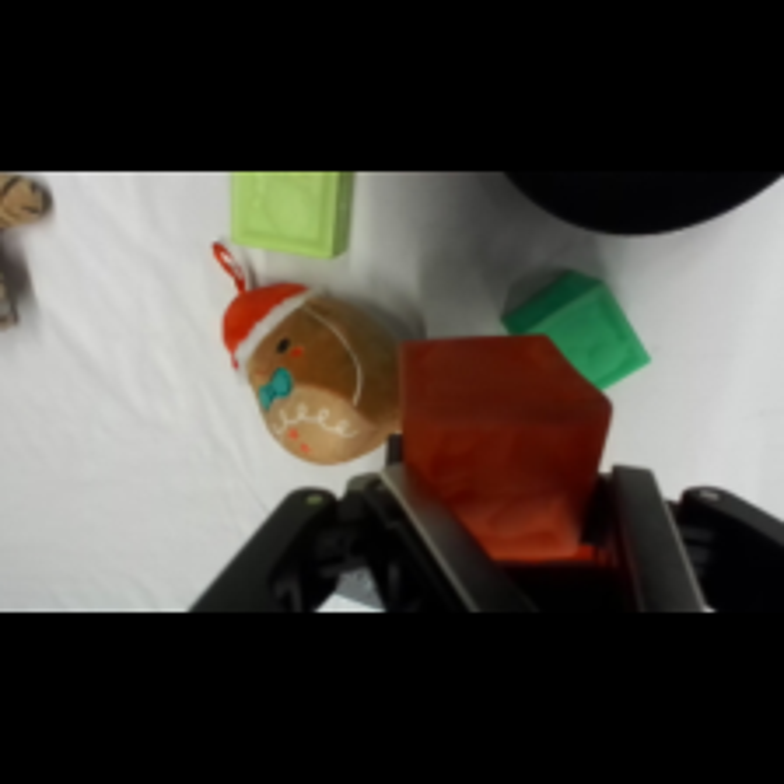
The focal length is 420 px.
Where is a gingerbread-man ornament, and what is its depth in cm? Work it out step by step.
Pixel: (306, 376)
Opposite edges: (266, 429), (323, 294)
Apparent size = √((323 - 266)² + (429 - 294)²) = 147 px
Physical size ≈ 8.5 cm
Distance = focal length × physical size / apparent size = 420 × 8.5 / 147 = 24.3 cm
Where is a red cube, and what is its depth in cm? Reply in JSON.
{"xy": [505, 446], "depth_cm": 11.2}
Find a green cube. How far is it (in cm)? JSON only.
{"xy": [582, 327], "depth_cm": 23.3}
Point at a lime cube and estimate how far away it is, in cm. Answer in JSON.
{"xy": [292, 211], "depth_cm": 22.2}
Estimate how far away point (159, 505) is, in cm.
35.7
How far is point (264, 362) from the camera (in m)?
0.237
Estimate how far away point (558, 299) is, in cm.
24.4
